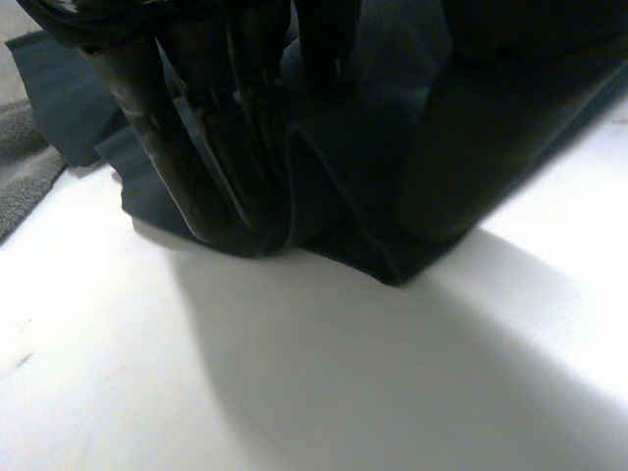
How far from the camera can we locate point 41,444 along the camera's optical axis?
0.12 meters

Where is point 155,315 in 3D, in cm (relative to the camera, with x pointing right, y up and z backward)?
(-6.1, -2.9, -14.6)

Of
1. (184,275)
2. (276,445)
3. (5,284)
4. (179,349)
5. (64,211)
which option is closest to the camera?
(276,445)

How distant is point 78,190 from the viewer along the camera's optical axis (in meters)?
0.24

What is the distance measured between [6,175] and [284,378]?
293 mm

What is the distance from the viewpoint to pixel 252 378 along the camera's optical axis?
0.396 ft

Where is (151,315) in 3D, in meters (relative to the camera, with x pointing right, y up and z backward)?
(-0.062, -0.029, -0.146)

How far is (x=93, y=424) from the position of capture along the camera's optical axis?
4.71 inches

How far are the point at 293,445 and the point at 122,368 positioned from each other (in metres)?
0.07

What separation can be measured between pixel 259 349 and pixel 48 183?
24.8 centimetres

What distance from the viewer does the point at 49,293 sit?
0.561ft

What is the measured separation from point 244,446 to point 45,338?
98 mm

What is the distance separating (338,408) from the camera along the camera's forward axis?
11.0 cm

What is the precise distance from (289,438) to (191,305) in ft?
0.20

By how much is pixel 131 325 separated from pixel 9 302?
0.249 feet

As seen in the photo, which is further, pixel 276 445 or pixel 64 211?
pixel 64 211

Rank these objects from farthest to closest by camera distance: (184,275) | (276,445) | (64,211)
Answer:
(64,211) > (184,275) > (276,445)

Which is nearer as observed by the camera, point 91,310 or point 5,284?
point 91,310

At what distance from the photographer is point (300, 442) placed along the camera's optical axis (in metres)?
0.11

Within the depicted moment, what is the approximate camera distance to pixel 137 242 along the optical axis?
0.18m

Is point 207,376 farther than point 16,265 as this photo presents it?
No

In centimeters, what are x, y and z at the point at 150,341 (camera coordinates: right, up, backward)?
(-5.9, -3.7, -13.7)

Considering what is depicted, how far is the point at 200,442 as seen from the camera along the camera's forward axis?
111 mm
